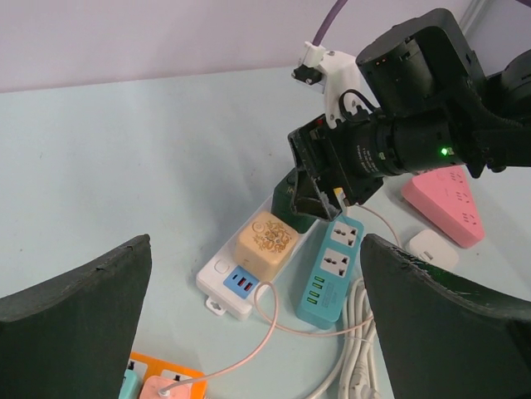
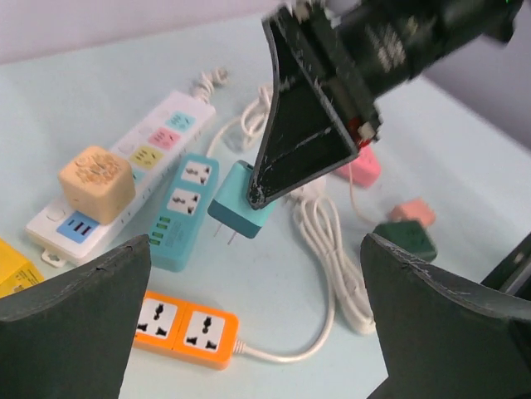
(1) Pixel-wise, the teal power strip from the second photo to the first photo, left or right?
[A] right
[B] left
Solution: A
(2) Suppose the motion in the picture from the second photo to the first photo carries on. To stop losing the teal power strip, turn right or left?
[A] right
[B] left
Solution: A
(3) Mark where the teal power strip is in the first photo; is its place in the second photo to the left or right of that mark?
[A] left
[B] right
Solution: A
